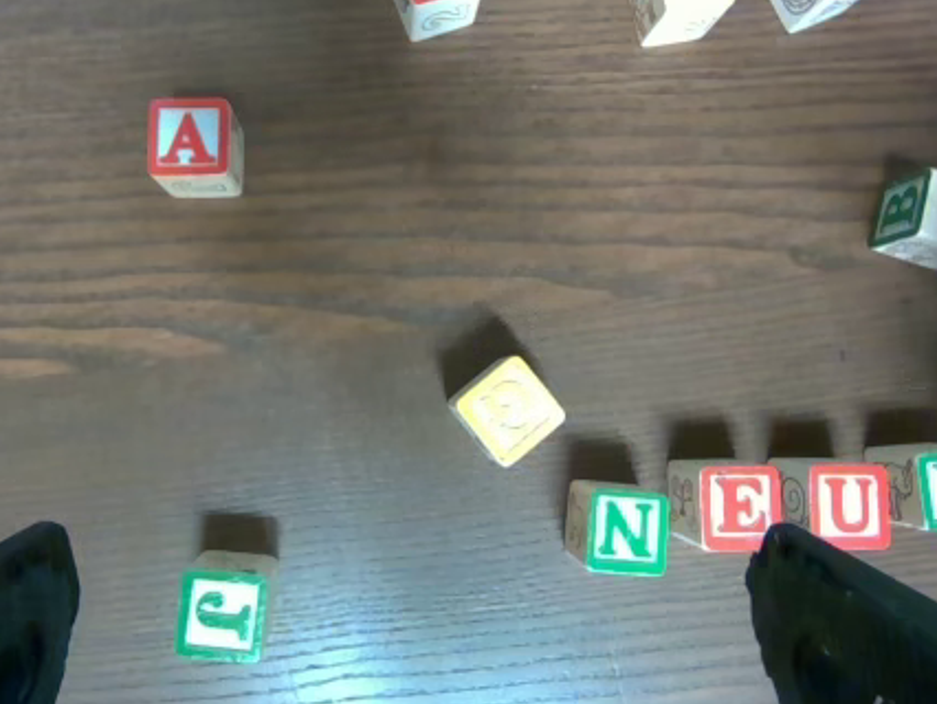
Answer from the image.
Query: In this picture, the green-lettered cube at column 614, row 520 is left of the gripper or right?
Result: right
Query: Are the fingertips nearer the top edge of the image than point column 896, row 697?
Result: yes
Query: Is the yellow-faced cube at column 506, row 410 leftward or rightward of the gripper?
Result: right
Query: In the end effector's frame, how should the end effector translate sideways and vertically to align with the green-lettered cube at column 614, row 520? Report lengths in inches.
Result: right by 3.0 inches / down by 4.3 inches
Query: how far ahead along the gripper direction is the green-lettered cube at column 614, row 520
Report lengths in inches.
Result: 5.1 inches
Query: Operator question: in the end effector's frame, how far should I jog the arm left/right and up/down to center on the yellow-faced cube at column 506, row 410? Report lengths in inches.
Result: right by 1.4 inches / down by 2.9 inches
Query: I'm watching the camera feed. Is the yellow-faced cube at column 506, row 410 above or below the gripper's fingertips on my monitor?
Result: above
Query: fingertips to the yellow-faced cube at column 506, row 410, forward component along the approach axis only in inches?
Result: 5.8 inches
